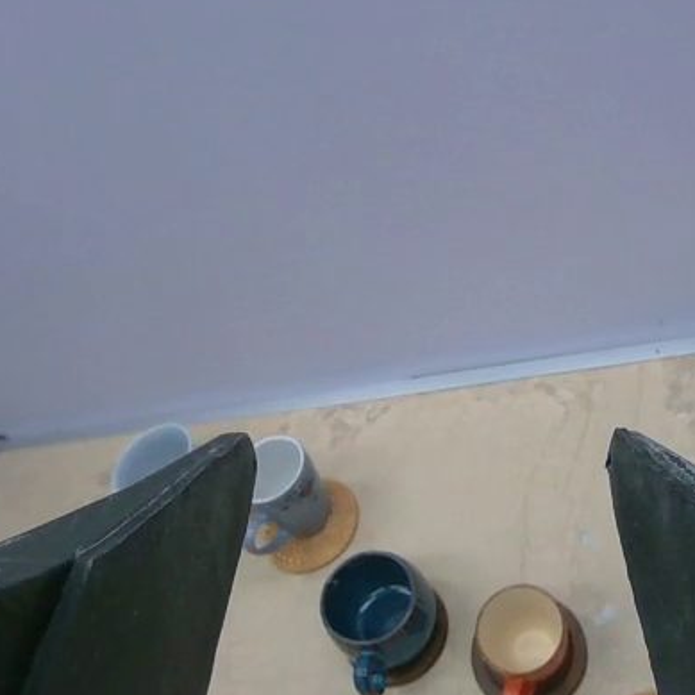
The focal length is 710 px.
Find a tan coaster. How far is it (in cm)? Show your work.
Pixel: (302, 556)
Endpoints: (294, 572), (352, 493)
Size in the image = sqrt((352 - 294)^2 + (572 - 493)^2) = 98 px
Physical size: about 9.1 cm
Depth = focal length * physical size / size in the image = 710 * 9.1 / 98 = 65.9 cm
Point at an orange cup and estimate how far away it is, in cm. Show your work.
Pixel: (520, 628)
Endpoints: (500, 590), (546, 687)
Size in the image = sqrt((546 - 500)^2 + (687 - 590)^2) = 107 px
Physical size: about 7.2 cm
Depth = focal length * physical size / size in the image = 710 * 7.2 / 107 = 47.8 cm
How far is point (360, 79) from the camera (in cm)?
53.7
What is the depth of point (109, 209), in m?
0.651
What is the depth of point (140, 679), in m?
0.093
